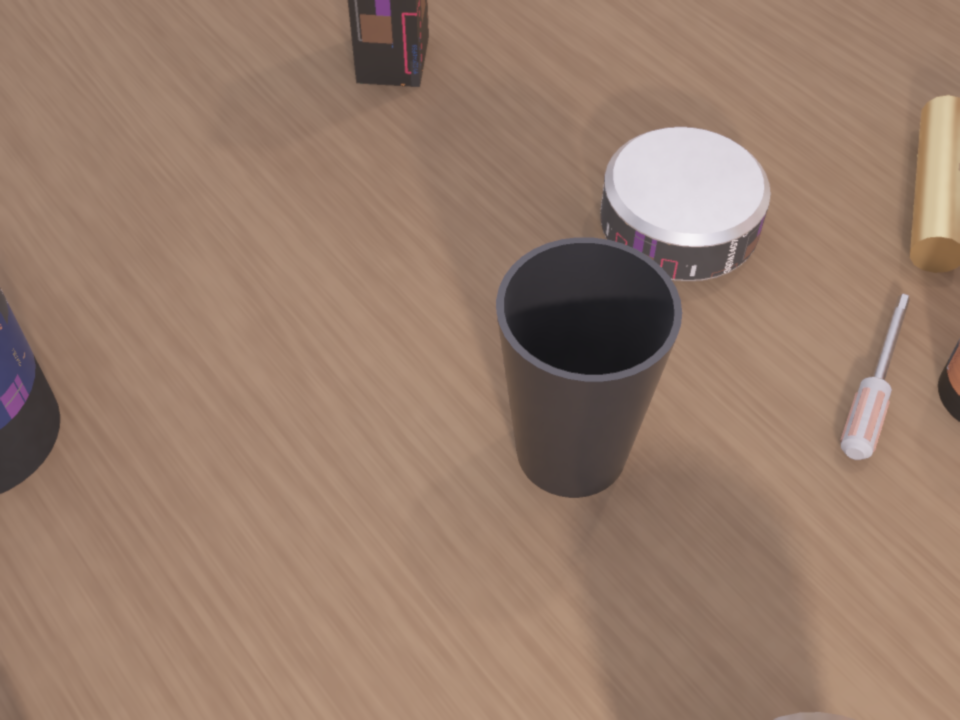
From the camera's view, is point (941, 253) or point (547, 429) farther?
point (941, 253)

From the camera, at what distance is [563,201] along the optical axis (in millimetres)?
644

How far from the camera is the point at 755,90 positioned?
0.699 metres

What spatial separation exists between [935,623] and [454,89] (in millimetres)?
396

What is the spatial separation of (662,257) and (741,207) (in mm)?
47

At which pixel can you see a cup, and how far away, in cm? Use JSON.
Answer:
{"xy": [585, 333], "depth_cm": 52.2}

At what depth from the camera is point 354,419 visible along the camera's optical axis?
1.831 feet

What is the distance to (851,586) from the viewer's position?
507mm

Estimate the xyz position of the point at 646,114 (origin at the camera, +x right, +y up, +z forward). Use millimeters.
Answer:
(97, 143, 686)

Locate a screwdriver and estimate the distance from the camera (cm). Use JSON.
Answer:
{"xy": [873, 395], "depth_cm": 54.9}

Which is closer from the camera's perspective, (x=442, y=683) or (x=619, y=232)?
(x=442, y=683)

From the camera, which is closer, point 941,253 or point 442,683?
point 442,683

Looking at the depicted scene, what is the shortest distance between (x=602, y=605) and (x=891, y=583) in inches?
4.95

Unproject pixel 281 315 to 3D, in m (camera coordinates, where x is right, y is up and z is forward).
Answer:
(-0.100, 0.022, 0.596)

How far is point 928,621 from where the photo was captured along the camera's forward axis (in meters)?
0.498

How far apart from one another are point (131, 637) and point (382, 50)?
35.9cm

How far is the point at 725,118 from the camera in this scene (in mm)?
684

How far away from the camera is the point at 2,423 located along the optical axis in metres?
0.506

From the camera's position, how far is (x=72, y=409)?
0.561m
